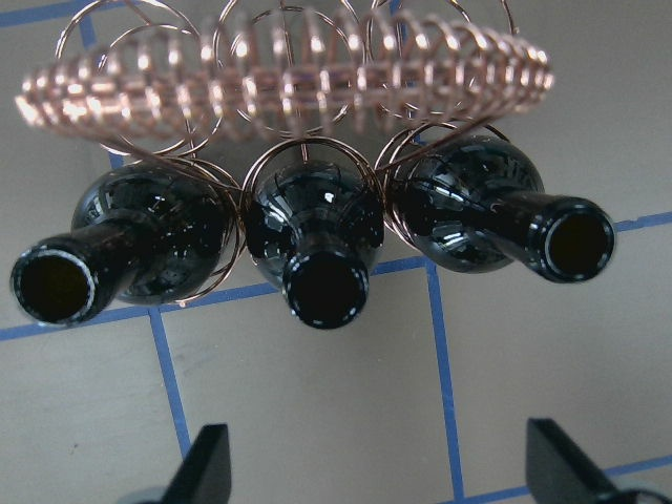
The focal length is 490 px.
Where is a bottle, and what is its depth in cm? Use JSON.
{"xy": [143, 244], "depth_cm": 19.0}
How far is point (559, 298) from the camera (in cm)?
43.3
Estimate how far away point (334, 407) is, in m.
0.436
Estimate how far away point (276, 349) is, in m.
0.422
